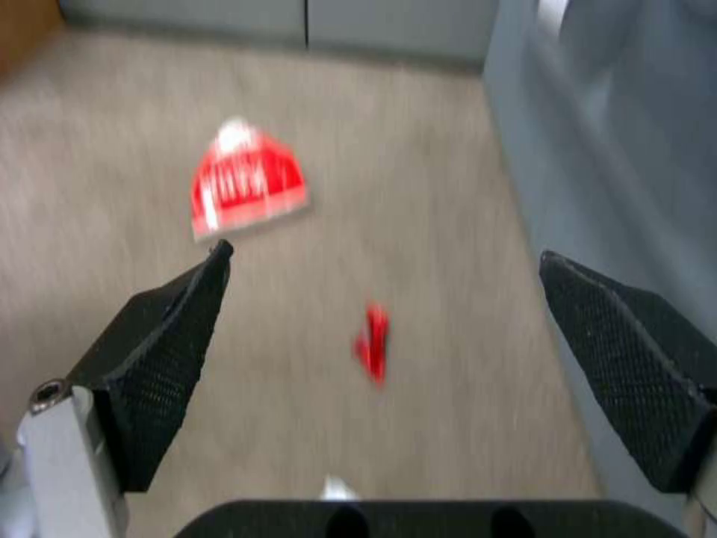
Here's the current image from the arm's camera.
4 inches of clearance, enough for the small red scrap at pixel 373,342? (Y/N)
Y
